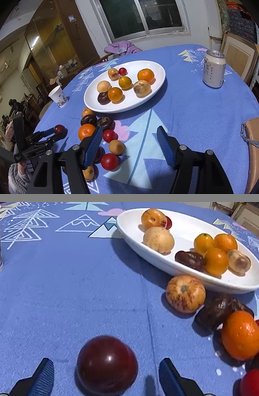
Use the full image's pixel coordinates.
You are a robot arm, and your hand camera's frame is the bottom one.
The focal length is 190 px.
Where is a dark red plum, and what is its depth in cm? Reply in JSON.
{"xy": [107, 365], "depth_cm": 10.6}
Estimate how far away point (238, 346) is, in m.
0.13
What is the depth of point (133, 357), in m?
0.12
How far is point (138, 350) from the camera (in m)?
0.15
